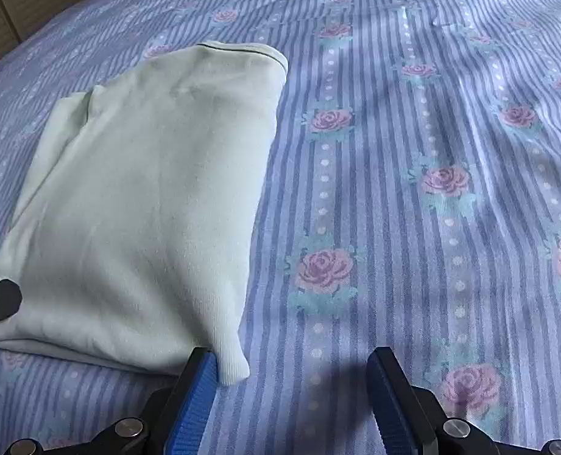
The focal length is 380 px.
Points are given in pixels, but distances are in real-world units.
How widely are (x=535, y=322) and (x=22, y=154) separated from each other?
0.34 meters

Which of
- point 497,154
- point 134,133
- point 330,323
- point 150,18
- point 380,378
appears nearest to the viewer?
point 380,378

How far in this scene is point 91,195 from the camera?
16.2 centimetres

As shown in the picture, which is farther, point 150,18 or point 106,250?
point 150,18

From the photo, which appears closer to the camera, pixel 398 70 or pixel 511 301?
pixel 511 301

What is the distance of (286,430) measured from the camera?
107 millimetres

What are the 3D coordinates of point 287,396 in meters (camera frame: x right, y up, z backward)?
(0.002, -0.055, -0.114)

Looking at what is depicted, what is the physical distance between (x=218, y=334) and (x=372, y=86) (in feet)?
0.50

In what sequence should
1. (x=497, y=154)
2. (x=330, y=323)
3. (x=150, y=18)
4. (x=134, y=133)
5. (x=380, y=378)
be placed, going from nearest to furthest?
(x=380, y=378) < (x=330, y=323) < (x=497, y=154) < (x=134, y=133) < (x=150, y=18)

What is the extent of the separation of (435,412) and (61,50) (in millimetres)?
585

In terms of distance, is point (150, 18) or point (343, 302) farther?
point (150, 18)

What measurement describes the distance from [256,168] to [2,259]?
5.71 inches

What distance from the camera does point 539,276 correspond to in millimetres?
113

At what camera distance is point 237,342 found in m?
0.12

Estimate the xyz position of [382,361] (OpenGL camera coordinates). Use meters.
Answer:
(0.029, -0.038, -0.100)

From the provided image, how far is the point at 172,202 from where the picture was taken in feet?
0.47

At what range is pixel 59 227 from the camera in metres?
0.15

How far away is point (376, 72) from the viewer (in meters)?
0.20

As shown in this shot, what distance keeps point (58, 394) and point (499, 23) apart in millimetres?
368

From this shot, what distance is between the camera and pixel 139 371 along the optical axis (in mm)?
129

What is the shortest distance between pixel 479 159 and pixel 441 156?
18 millimetres

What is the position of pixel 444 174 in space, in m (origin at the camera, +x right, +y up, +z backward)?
(0.070, 0.024, -0.149)

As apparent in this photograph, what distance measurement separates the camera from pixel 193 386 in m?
0.09
